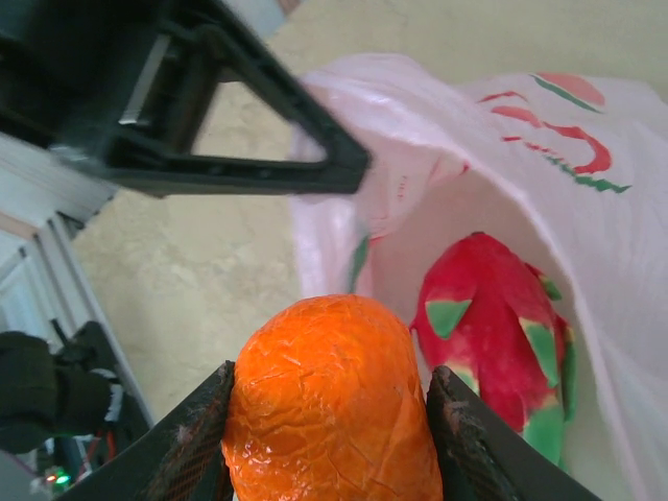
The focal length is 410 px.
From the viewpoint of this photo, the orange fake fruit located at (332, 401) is 8 centimeters away.
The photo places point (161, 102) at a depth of 13 centimeters.
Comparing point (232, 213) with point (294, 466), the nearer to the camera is point (294, 466).
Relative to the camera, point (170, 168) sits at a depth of 13 centimeters.
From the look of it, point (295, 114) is 14 centimeters from the camera.
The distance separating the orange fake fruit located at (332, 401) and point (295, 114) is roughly 10 centimeters.
